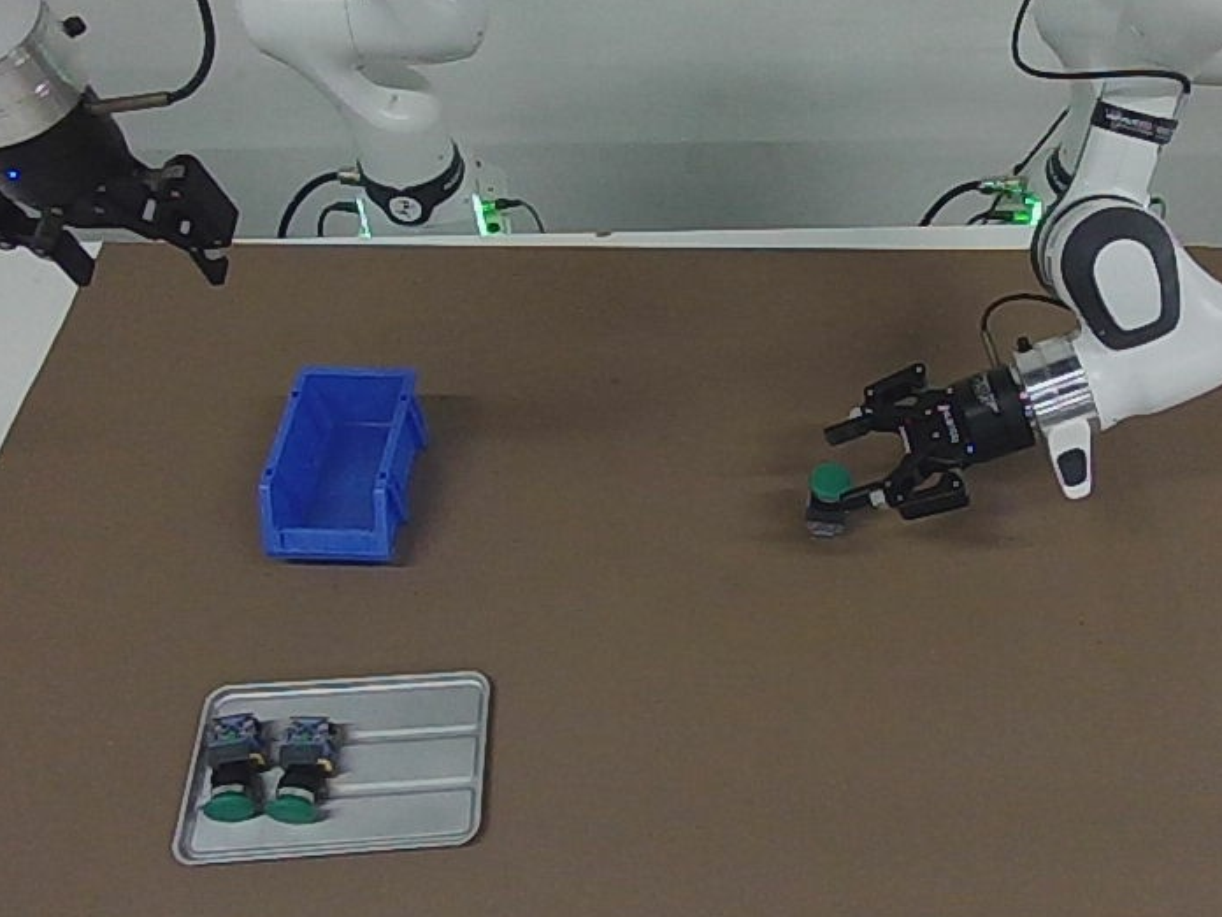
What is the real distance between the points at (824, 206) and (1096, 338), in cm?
122.9
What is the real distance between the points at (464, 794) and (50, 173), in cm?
53.2
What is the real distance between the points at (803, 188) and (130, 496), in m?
1.283
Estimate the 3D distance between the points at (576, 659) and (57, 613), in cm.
46.6
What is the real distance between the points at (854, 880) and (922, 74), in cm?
136.8
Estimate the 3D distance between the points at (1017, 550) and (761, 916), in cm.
40.6
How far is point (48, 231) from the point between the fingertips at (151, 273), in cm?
7.6
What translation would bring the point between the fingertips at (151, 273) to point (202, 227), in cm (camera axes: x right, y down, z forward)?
6.6, -1.8, -6.1
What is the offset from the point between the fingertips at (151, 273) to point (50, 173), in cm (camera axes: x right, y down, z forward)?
2.0, -3.2, -13.8
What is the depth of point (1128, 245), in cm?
81.8
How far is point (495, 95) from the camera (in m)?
1.787
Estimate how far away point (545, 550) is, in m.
1.007
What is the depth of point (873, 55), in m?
1.763
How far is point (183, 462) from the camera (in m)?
1.056
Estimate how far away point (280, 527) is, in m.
0.967
